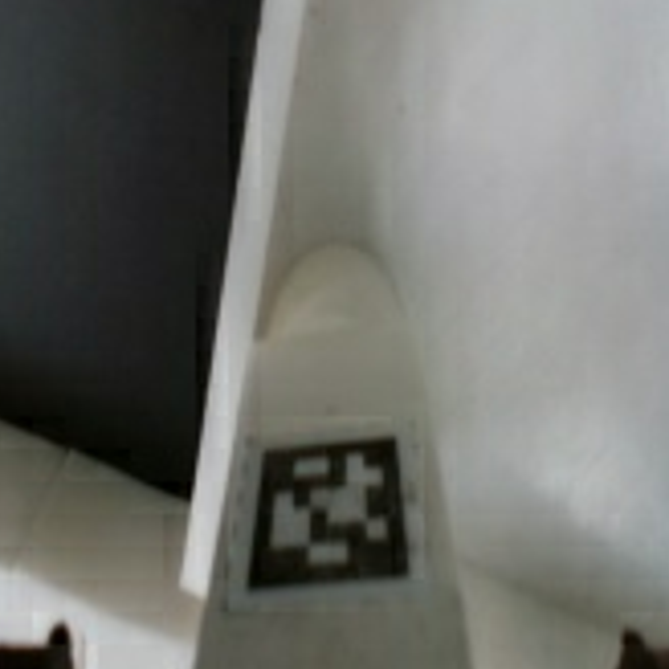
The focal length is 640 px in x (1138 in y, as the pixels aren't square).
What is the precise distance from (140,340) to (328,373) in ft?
0.20

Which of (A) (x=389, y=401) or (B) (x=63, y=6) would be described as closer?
(A) (x=389, y=401)

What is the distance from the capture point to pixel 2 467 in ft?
0.47

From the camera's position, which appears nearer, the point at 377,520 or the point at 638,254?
the point at 377,520

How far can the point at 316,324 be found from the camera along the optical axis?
0.12 metres

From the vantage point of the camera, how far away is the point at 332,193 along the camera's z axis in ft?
0.45

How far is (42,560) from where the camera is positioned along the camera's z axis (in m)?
0.13

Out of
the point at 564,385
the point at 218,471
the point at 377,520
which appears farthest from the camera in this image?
the point at 564,385

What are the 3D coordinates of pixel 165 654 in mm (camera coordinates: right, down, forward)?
(-36, 38, 134)

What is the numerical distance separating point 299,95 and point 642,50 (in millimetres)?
67

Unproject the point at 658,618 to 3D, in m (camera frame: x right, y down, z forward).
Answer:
(0.075, 0.037, 0.155)

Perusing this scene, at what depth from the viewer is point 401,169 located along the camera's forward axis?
136 millimetres

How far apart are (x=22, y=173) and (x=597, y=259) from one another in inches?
4.91

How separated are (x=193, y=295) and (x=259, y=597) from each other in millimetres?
76

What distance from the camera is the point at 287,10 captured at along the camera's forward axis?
0.10 m

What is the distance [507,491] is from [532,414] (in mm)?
12

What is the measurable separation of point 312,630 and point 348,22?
78mm

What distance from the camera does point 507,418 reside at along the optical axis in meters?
0.15

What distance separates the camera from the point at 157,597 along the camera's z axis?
139 millimetres

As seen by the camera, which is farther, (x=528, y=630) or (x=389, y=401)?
(x=528, y=630)

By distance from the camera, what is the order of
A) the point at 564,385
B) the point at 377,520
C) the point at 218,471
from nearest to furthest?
the point at 377,520
the point at 218,471
the point at 564,385

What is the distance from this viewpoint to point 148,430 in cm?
15.3

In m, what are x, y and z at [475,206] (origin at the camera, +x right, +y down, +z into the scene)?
(0.029, -0.015, 0.137)
